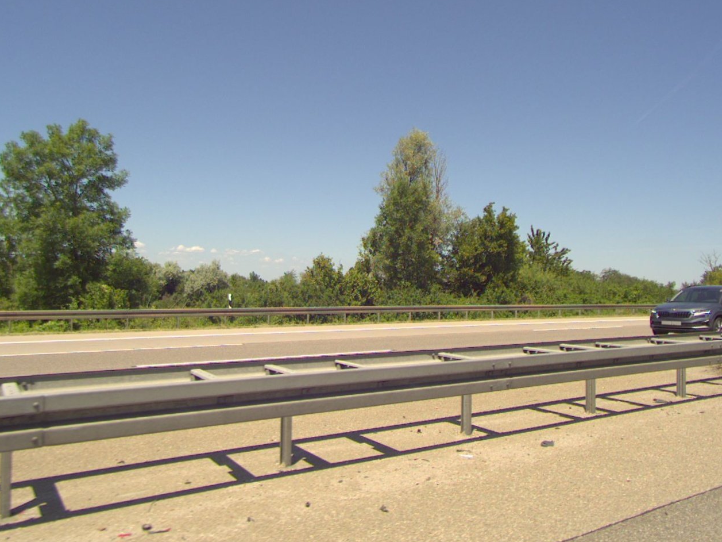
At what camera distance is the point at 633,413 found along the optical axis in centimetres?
664

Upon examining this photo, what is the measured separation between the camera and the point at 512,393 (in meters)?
7.55

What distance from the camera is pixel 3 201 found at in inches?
1166

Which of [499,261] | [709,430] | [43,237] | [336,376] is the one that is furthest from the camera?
[499,261]

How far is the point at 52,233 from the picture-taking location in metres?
23.8

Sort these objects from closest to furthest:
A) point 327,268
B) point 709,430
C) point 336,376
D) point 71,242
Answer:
point 336,376
point 709,430
point 71,242
point 327,268

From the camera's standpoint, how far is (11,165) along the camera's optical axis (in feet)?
78.2

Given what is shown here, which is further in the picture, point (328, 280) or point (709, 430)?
point (328, 280)

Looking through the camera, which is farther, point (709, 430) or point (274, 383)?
point (709, 430)

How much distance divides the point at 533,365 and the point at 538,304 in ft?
99.1

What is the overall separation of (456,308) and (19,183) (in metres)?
24.0

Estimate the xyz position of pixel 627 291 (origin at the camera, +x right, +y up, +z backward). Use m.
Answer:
(20.38, -1.51, -45.42)

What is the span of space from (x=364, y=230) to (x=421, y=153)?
645 centimetres

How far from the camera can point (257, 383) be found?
3.90 metres

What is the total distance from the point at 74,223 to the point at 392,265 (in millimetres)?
17183

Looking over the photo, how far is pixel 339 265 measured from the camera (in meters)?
31.6

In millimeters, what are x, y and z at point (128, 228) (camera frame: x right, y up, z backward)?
(-11926, 2093, -28150)

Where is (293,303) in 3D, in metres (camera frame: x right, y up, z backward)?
(-2.98, -1.40, -24.78)

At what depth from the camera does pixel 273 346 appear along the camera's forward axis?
1332cm

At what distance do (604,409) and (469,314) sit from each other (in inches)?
947

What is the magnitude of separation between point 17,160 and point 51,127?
2.67 meters

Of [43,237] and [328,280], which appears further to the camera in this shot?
[328,280]

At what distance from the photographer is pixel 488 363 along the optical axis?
524 centimetres
